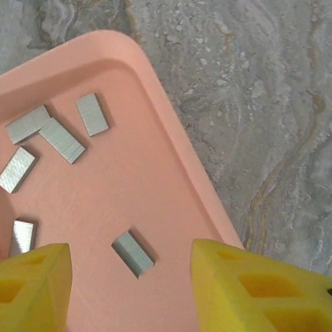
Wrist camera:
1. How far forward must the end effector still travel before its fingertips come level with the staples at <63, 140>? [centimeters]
9.6 centimetres
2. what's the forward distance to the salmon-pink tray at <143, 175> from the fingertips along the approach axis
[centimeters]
8.7 centimetres
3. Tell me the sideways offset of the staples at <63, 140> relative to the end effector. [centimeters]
3.7 centimetres to the left
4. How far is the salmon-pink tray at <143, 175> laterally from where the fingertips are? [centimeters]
0.8 centimetres to the right
